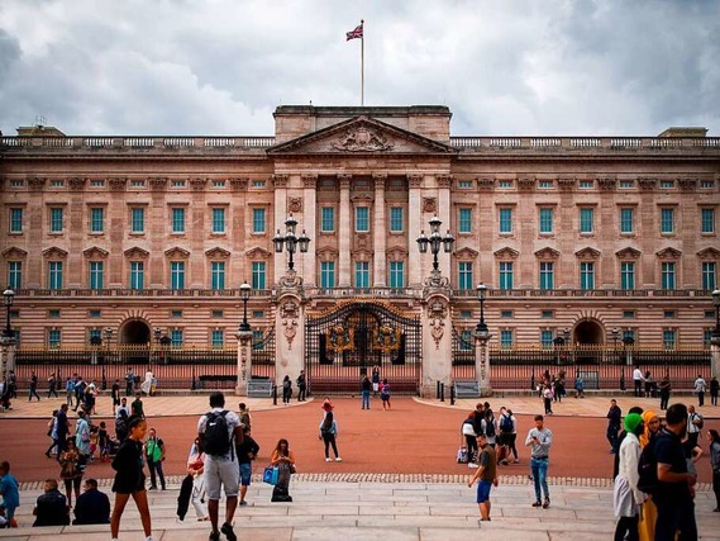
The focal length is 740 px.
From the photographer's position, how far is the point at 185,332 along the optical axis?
197 ft

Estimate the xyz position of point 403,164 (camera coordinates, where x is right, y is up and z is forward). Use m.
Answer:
(3.49, 8.64, 59.81)

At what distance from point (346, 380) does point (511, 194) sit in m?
29.0

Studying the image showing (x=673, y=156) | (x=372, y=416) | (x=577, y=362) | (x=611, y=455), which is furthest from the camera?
(x=673, y=156)

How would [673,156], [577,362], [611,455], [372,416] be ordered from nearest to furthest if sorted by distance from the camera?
[611,455] < [372,416] < [577,362] < [673,156]

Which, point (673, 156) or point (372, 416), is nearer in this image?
point (372, 416)

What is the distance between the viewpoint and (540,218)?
202ft

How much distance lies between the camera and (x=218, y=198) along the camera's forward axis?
61.6 meters

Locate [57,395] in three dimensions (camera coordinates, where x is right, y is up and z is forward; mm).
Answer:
(-14892, -6167, 36104)

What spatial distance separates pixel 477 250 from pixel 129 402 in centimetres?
3560

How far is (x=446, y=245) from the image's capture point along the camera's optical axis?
36816 millimetres

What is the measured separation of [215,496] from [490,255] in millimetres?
52325

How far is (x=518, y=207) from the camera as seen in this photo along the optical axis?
61260mm

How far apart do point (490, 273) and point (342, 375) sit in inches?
879

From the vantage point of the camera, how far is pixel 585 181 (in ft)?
201

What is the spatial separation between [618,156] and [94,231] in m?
43.9

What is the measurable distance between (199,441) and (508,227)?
52.2 metres

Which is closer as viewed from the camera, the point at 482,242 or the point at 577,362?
the point at 577,362

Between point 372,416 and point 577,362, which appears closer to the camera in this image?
point 372,416

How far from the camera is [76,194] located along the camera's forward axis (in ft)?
200

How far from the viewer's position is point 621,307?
60074 mm

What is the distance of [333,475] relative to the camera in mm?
17386

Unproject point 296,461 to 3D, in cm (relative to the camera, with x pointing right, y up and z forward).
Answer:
(-168, -507, 1952)
